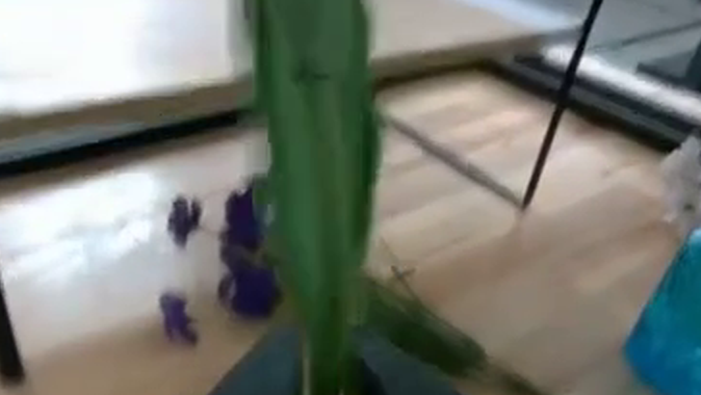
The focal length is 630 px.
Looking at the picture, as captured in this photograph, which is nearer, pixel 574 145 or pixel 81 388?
pixel 81 388

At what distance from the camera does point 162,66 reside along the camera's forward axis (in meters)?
0.298

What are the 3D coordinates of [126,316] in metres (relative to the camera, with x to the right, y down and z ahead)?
(-0.134, 0.071, 0.354)

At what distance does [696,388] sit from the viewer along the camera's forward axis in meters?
0.363

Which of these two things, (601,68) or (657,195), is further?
(601,68)

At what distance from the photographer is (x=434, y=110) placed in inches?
26.32

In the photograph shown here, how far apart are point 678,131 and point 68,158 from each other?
57.9 cm

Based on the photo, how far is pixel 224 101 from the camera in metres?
0.297

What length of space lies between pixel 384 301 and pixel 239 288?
0.088 meters

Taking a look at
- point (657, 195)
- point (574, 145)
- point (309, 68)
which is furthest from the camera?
point (574, 145)

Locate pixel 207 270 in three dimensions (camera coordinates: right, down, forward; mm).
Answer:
(-95, 48, 400)

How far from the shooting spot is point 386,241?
457 millimetres

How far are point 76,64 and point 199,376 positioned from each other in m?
0.172

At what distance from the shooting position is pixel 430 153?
23.09 inches

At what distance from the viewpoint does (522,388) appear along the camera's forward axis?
0.355 m

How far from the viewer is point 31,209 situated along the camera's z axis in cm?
42.8

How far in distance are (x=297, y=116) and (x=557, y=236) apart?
0.428m

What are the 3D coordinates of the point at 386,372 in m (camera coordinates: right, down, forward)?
(0.005, 0.024, 0.085)

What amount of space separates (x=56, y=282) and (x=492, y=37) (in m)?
0.309

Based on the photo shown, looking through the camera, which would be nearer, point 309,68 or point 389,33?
point 309,68

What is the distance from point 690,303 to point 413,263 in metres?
0.164

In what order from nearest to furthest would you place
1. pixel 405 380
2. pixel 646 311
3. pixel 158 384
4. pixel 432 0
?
1. pixel 405 380
2. pixel 158 384
3. pixel 646 311
4. pixel 432 0

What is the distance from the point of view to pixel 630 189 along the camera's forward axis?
580 mm
